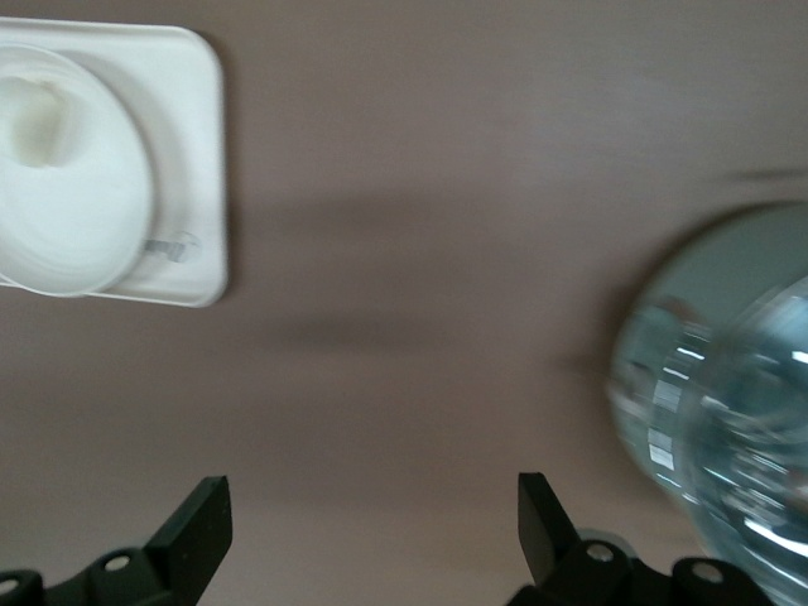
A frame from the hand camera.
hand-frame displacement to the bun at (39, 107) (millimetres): left by 294 / up by 195 / forward by 269
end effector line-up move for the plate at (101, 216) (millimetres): left by 253 / up by 106
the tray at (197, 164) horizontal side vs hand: left
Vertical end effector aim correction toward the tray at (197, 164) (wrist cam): up
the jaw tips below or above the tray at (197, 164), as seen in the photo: below
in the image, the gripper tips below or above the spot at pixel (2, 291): below
